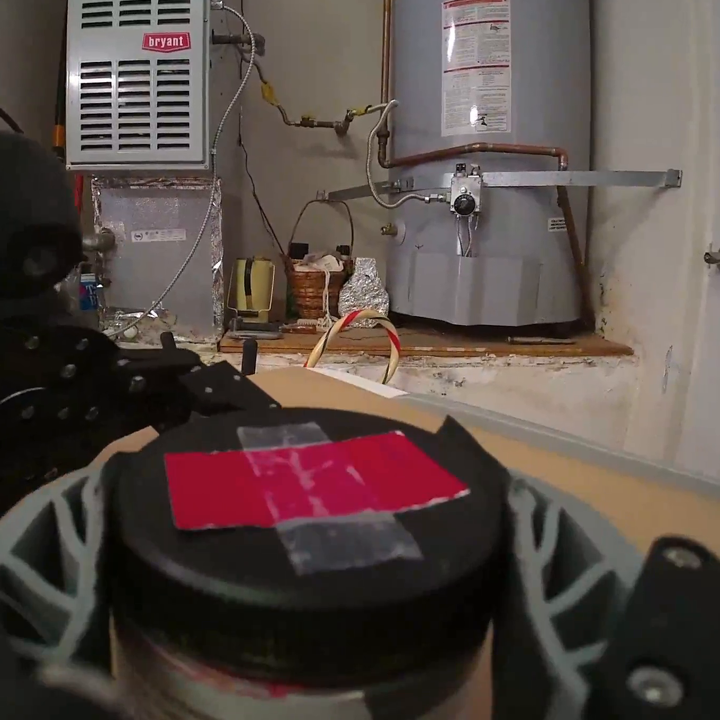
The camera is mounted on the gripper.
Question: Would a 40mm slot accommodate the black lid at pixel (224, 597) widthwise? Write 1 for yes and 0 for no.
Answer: 0

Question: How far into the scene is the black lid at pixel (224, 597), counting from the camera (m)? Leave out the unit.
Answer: 0.070

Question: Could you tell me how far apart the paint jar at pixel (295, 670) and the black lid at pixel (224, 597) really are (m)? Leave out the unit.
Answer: 0.015

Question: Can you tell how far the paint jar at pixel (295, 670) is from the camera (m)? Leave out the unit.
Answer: 0.070

